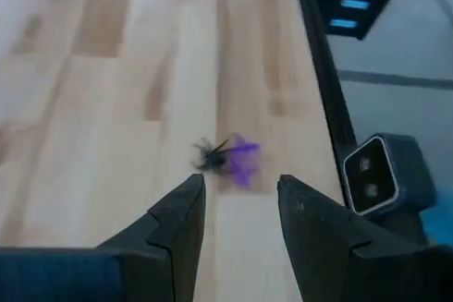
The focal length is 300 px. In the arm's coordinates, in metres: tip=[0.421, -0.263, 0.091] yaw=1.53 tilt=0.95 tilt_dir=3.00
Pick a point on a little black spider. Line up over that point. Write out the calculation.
Little black spider: at (211, 152)
Spot straight below the gripper: (213, 254)
Error right in the picture ≈ -0.002 m
Error up in the picture ≈ 0.074 m
Picture right, in the arm's axes = (cos(yaw), sin(yaw)) = (cos(1.53), sin(1.53)) = (0.041, 0.999)
Picture up, in the arm's axes = (-sin(yaw), cos(yaw)) = (-0.999, 0.041)
Move = error right × picture right + error up × picture up = -0.002 × (0.041, 0.999) + 0.074 × (-0.999, 0.041) = (-0.074, 0.001) m
New position = tip + move = (0.421, -0.263) + (-0.074, 0.001) = (0.347, -0.262) m
Distance to move = √((-0.074)² + 0.001²) = 0.074 m
Lined up already (within 0.02 m)? 0.074 ≥ 0.02, so no
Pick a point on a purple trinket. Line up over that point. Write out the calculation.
Purple trinket: at (241, 158)
Spot straight below the gripper: (213, 254)
Error right in the picture ≈ 0.021 m
Error up in the picture ≈ 0.071 m
Picture right, in the arm's axes = (cos(yaw), sin(yaw)) = (cos(1.53), sin(1.53)) = (0.041, 0.999)
Picture up, in the arm's axes = (-sin(yaw), cos(yaw)) = (-0.999, 0.041)
Move = error right × picture right + error up × picture up = 0.021 × (0.041, 0.999) + 0.071 × (-0.999, 0.041) = (-0.070, 0.024) m
New position = tip + move = (0.421, -0.263) + (-0.070, 0.024) = (0.351, -0.239) m
Distance to move = √((-0.070)² + 0.024²) = 0.074 m
Lined up already (within 0.02 m)? 0.074 ≥ 0.02, so no
